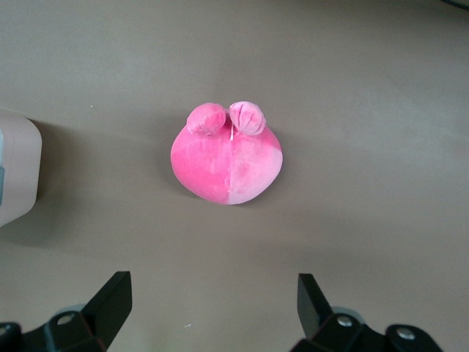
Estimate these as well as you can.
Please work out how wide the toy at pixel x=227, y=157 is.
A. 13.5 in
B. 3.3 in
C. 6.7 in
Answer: C.
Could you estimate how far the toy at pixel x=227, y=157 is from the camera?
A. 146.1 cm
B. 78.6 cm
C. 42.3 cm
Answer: C.
